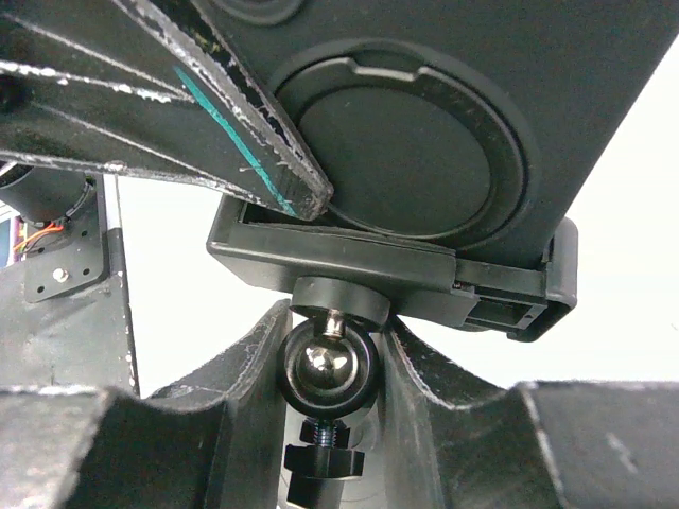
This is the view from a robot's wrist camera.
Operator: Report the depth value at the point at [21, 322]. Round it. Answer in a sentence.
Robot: The depth is 33cm.
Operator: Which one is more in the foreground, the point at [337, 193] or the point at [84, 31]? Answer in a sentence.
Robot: That would be the point at [84, 31].
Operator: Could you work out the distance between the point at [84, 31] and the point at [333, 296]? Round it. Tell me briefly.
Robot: approx 7cm
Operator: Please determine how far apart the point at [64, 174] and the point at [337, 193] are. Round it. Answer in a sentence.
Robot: It's about 34cm.
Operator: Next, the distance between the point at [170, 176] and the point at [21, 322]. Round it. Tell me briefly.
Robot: Estimated: 33cm.
